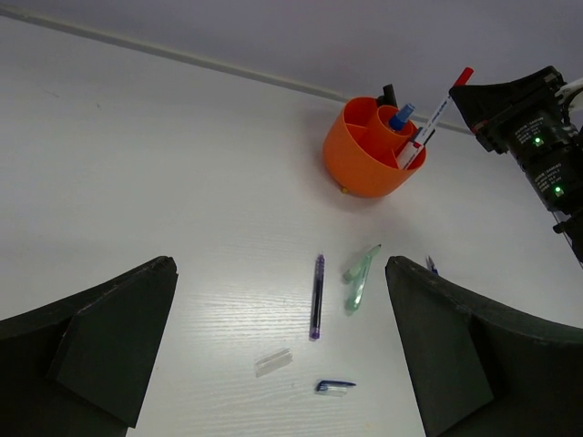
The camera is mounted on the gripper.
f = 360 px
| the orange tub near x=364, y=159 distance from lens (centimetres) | 50 |
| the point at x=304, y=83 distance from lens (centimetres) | 70 |
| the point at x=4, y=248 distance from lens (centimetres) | 35 |
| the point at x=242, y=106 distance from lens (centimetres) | 58 |
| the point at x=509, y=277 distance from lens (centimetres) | 62 |
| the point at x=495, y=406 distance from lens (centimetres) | 7 |
